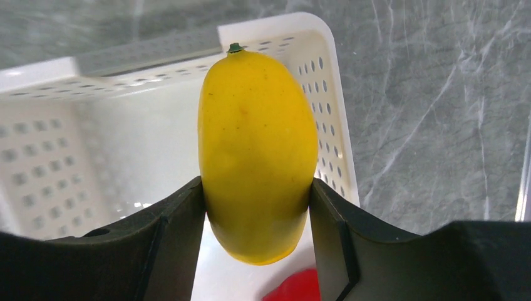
The smooth yellow fruit at (257, 132) length?
Probably 10.3 cm.
What's the minimum gripper opening that fits around the smooth yellow fruit at (257, 132)?
5.5 cm wide.
